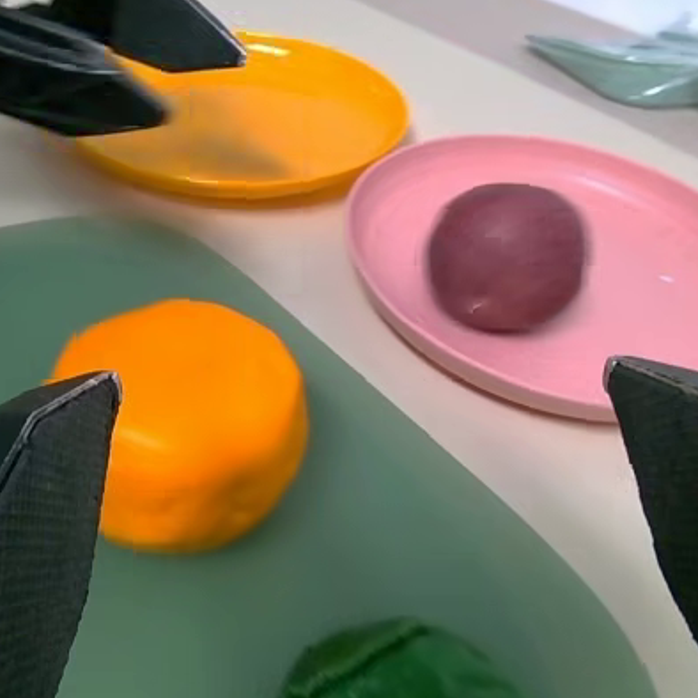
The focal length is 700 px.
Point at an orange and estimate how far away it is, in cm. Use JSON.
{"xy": [209, 431], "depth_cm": 16.8}
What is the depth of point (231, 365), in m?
0.18
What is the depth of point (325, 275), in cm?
30.6
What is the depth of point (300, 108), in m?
0.42
